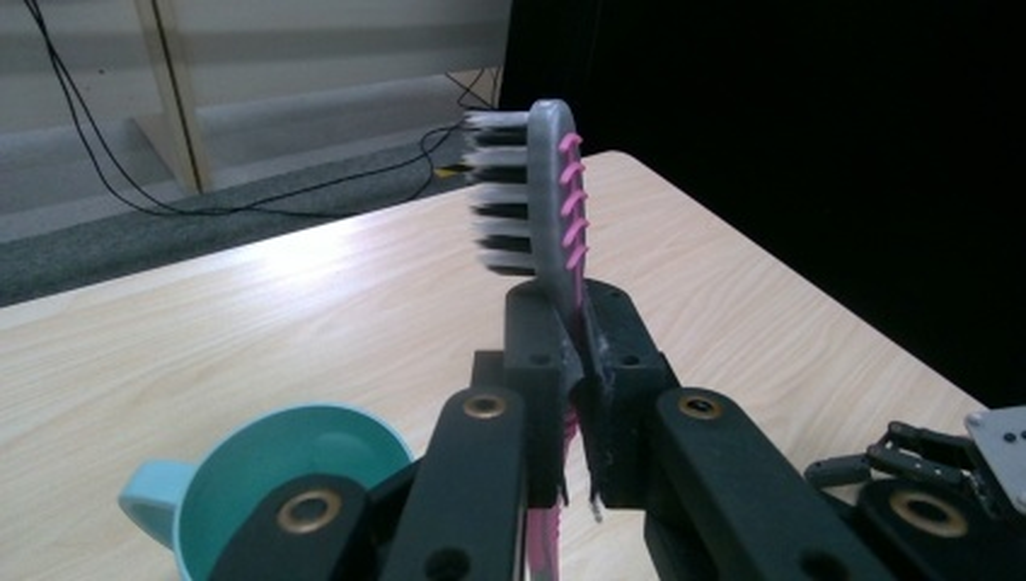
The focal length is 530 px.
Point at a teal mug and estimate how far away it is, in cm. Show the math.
Pixel: (189, 502)
Edge pixels: (149, 534), (368, 414)
Size in the image = sqrt((368 - 149)**2 + (534 - 414)**2) = 250 px
Real size ~ 9.9 cm
Distance = focal length * real size / size in the image = 530 * 9.9 / 250 = 21.0 cm
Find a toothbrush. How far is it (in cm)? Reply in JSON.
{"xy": [521, 158], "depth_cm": 9.0}
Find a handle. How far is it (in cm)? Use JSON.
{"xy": [151, 495], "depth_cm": 19.7}
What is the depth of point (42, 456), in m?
0.28
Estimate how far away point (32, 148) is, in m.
1.29
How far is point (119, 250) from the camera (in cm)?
125.5
